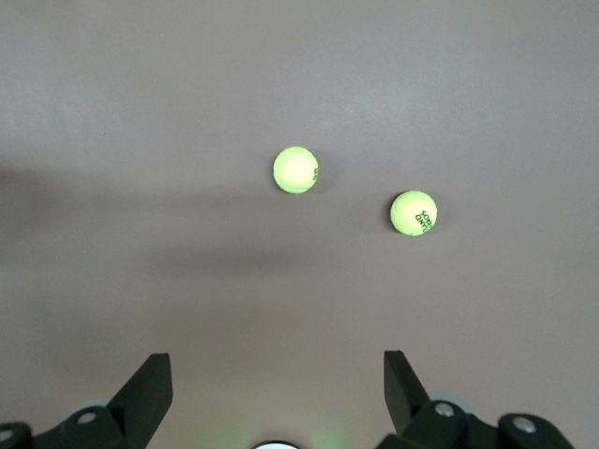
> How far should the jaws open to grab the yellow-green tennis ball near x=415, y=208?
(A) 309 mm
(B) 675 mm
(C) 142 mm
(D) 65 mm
(D) 65 mm
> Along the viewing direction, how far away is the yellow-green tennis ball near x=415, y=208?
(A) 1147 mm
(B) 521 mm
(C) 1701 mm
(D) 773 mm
(B) 521 mm
